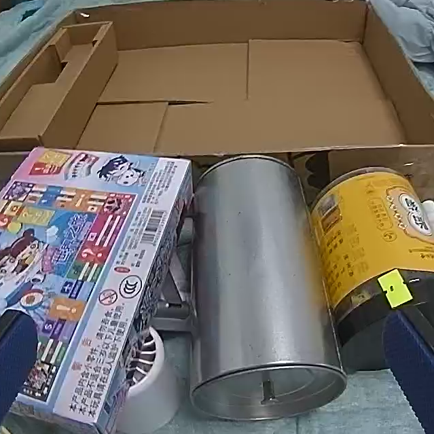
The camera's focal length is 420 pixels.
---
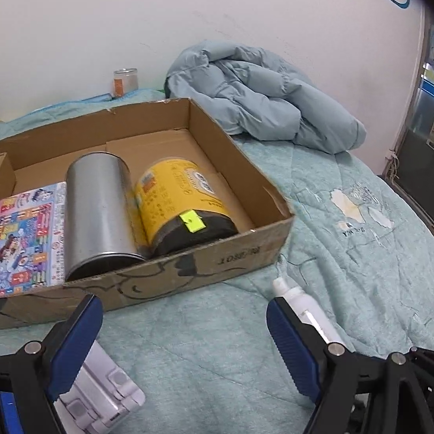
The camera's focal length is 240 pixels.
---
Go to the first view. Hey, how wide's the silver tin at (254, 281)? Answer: Maybe 7.5 centimetres.
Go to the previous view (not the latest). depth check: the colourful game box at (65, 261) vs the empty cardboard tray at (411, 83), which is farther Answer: Looks like the empty cardboard tray.
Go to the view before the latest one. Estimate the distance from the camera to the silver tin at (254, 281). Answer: The camera is 21.8 centimetres from the silver tin at (254, 281).
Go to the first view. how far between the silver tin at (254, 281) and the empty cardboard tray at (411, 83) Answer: ~28.5 centimetres
